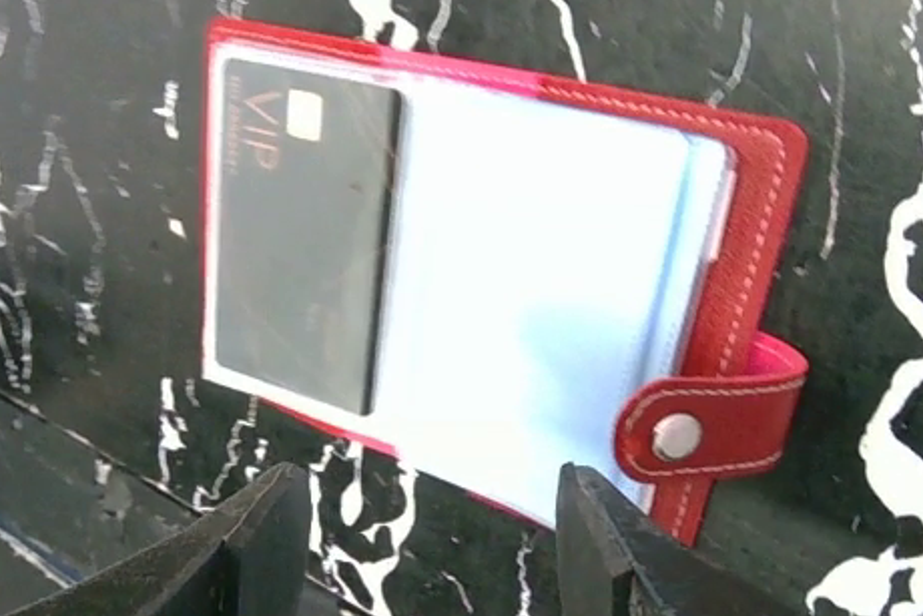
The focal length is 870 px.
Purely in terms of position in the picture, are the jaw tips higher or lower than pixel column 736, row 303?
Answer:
In the picture, the jaw tips appear lower than pixel column 736, row 303.
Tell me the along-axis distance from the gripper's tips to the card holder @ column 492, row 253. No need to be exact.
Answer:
It's 0.07 m.
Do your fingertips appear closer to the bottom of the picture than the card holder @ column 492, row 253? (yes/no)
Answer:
Yes.
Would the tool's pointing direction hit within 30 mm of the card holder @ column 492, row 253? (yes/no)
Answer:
Yes.
